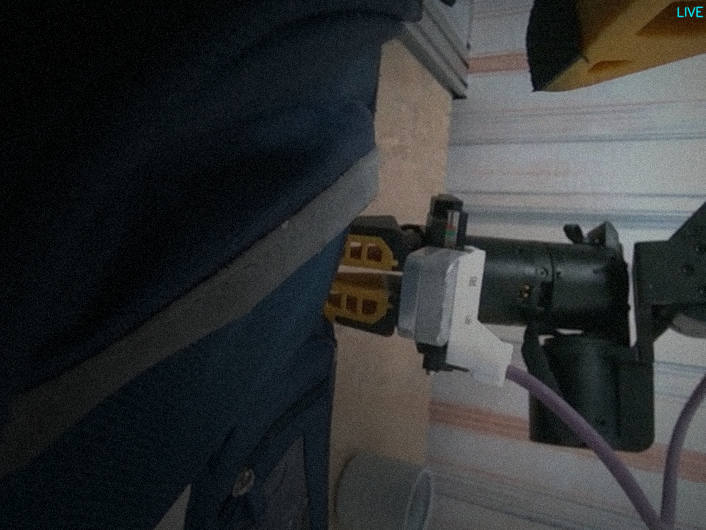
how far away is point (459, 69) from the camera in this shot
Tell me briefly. Roughly 73.5 cm from the viewpoint.
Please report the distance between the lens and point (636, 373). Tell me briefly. Depth: 27.6 cm.
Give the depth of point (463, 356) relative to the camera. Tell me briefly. Close to 25.4 cm.
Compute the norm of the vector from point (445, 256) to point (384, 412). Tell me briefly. ~36.4 cm
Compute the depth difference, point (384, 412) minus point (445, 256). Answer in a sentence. Point (384, 412) is farther by 32.2 cm.
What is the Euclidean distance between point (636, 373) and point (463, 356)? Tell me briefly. Around 10.2 cm, point to point.
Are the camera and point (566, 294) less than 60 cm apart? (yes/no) yes
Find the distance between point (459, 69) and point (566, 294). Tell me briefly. Somewhere around 53.9 cm.
